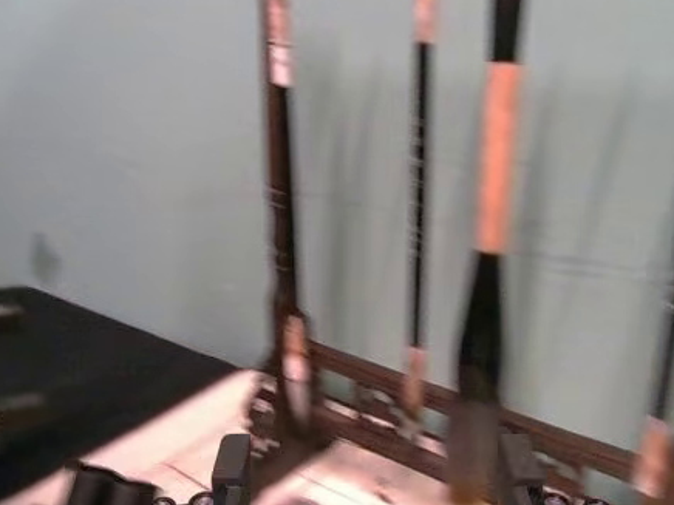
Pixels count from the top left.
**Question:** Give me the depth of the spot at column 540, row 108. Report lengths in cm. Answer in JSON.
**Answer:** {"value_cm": 36.9}

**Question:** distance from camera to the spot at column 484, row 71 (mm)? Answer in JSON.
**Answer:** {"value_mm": 385}

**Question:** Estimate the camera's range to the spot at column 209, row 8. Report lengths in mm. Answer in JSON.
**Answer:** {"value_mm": 534}

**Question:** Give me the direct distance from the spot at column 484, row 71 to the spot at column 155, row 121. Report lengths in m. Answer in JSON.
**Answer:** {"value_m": 0.371}

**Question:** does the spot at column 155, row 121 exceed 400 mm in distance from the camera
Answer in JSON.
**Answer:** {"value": true}

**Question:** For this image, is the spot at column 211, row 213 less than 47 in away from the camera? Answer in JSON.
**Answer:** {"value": true}

